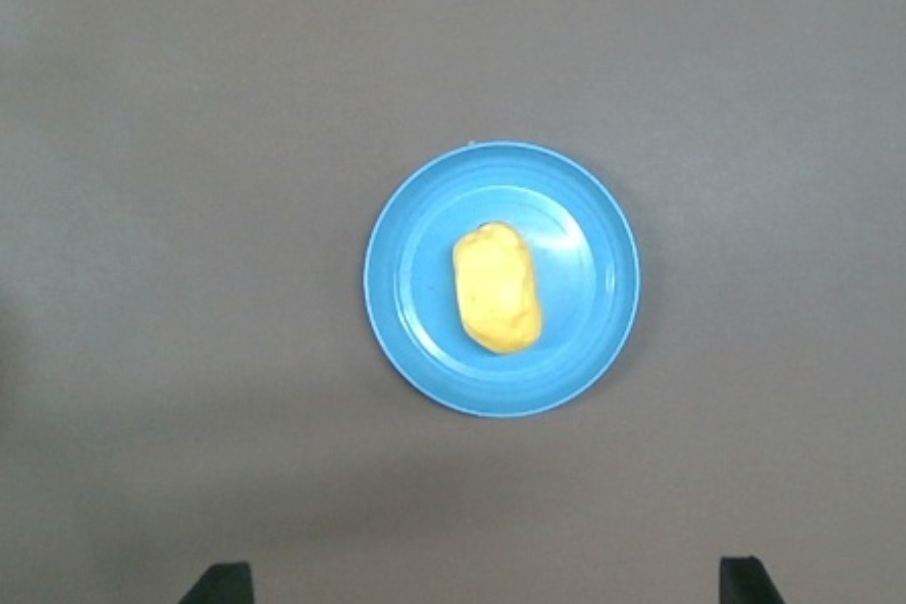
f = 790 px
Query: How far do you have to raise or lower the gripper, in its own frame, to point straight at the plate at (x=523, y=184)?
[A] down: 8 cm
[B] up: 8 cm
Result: B
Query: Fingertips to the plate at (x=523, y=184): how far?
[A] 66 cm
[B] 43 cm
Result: B
